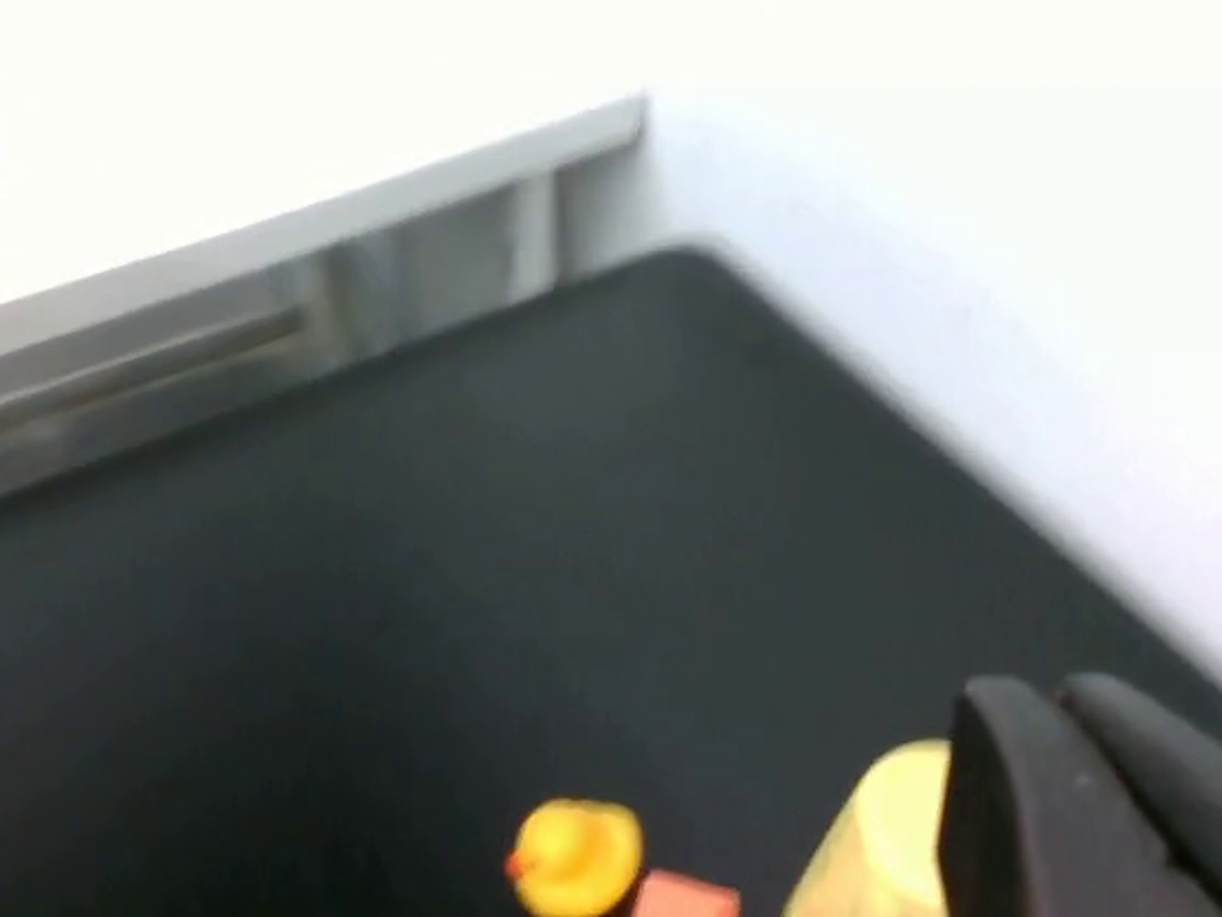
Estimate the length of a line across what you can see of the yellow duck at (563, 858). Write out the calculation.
True size ~ 5.2 cm
Opposite edges: (508, 858), (640, 858)
Size in pixels = 640 - 508 = 132 px
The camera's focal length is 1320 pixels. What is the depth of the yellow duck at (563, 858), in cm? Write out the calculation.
Distance from the camera = focal length * true size / size in pixels = 1320 * 5.2 / 132 = 52.0 cm
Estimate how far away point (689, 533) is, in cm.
66.4
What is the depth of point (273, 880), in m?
0.531
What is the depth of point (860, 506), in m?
0.671
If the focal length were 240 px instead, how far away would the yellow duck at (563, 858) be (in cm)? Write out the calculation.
Distance from the camera = focal length * true size / size in pixels = 240 * 5.2 / 132 = 9.5 cm
